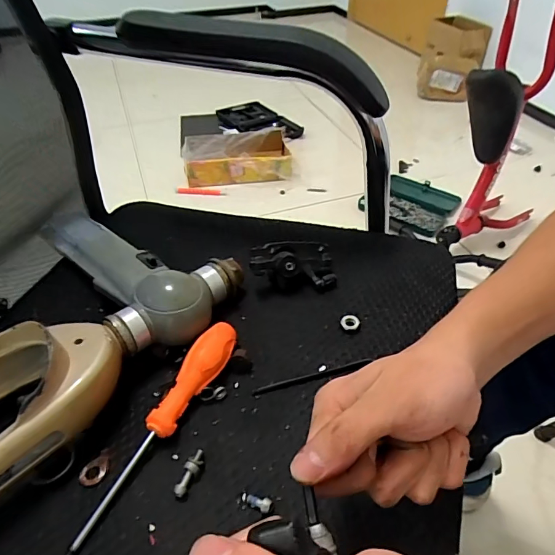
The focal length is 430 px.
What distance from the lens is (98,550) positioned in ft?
0.888

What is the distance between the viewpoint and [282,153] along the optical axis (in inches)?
60.01

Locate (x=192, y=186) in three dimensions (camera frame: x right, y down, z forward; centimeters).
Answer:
(-27.7, -29.9, 139.7)

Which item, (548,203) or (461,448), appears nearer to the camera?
(461,448)

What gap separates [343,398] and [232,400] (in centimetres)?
15.1

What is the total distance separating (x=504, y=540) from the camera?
67.6 cm

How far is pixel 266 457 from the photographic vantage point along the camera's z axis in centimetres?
31.5

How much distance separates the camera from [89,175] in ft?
1.847

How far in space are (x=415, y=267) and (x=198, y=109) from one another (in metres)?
1.462

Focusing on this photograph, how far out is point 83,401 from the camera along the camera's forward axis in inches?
12.11

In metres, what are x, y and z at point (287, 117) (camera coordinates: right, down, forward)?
(0.037, -0.622, 1.660)

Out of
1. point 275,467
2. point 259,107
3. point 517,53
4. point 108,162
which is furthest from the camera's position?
point 259,107

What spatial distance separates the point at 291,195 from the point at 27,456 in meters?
1.153

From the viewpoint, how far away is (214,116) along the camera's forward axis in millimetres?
1755

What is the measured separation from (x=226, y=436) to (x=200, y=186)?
1171 mm

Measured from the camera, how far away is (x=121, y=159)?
1355mm

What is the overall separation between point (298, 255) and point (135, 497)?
25.3 cm

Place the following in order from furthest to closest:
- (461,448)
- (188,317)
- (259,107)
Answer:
(259,107) → (188,317) → (461,448)

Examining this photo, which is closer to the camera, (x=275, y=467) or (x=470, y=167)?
(x=275, y=467)

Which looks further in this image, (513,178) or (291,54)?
(513,178)

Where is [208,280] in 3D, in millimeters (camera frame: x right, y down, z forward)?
(-66, 3, 405)

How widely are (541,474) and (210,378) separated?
701 millimetres

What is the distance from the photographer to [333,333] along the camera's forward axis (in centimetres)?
39.2
